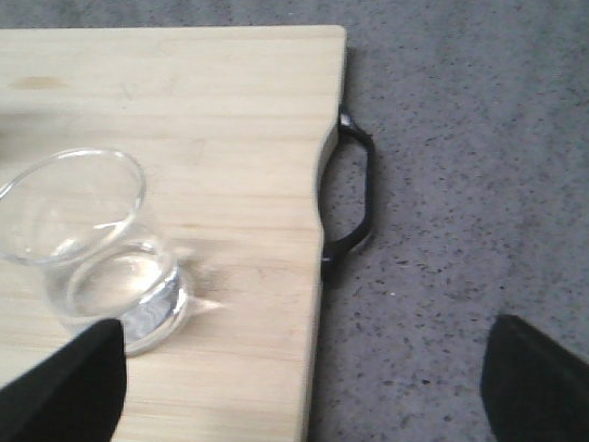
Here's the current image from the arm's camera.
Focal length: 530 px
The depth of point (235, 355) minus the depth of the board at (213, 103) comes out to -10.6 centimetres.
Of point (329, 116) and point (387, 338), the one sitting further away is point (329, 116).
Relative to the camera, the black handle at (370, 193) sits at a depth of 25.1 centimetres.
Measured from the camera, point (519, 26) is 35.8 centimetres away.
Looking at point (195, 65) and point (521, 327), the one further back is point (195, 65).
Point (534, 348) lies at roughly 9.7 centimetres from the camera.
